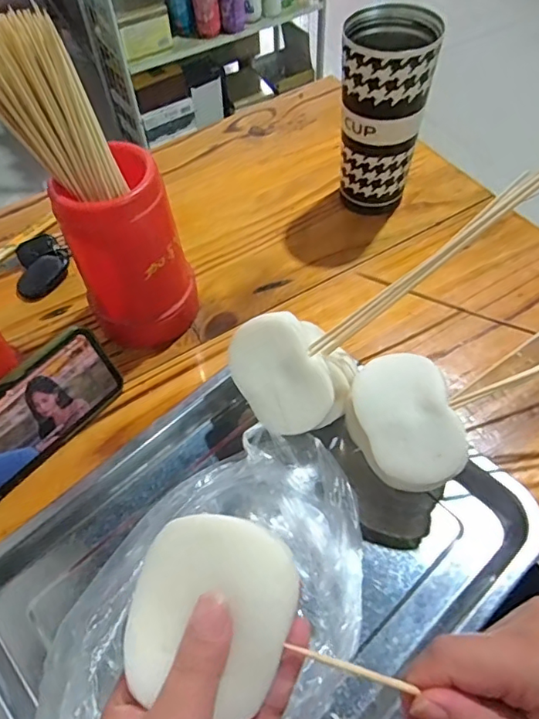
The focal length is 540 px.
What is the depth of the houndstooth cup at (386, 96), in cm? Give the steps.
Endpoints: (400, 3), (351, 209)
True span ≈ 20.1 cm
Apparent span = √((400 - 351)² + (209 - 3)²) = 212 px
Distance = focal length · true span / apparent span = 540 · 20.1 / 212 = 51.2 cm
